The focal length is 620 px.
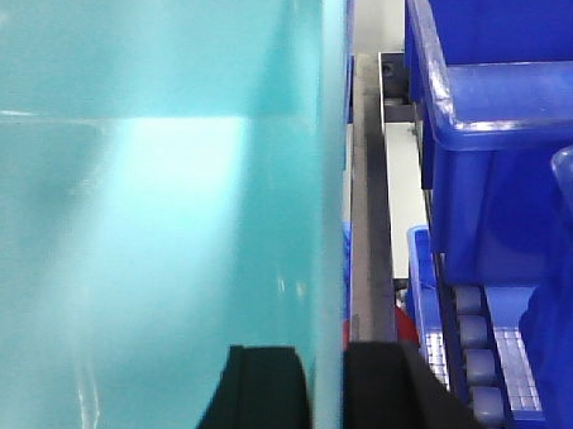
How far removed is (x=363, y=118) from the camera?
2.717ft

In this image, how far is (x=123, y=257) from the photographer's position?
0.695 ft

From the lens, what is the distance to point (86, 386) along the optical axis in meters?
0.194

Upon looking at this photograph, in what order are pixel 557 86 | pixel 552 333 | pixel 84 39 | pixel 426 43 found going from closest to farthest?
pixel 84 39 → pixel 552 333 → pixel 426 43 → pixel 557 86

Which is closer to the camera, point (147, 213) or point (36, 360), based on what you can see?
point (36, 360)

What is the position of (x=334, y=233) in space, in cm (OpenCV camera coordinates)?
(1.0, 0.4, 12.9)

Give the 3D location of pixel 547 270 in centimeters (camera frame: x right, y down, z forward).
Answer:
(19.6, 4.2, 46.6)

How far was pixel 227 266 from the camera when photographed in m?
0.219

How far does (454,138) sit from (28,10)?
0.276 m

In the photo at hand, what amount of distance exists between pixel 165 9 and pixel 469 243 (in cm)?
33.4

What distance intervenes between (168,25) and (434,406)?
211 millimetres

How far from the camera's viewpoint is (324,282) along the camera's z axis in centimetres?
12.2

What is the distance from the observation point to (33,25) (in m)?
0.273

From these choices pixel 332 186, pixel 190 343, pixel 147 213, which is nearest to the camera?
pixel 332 186

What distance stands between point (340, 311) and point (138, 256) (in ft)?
0.365

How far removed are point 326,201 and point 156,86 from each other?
0.148 meters

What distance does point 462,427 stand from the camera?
0.290 feet

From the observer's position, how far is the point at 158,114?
0.265 meters

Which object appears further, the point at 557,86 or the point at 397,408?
the point at 557,86

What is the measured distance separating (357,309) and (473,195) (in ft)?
0.446

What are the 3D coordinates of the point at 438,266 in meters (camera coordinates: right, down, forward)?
(0.147, 0.051, 0.602)

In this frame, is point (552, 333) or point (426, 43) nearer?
point (552, 333)

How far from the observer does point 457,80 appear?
81.4 centimetres
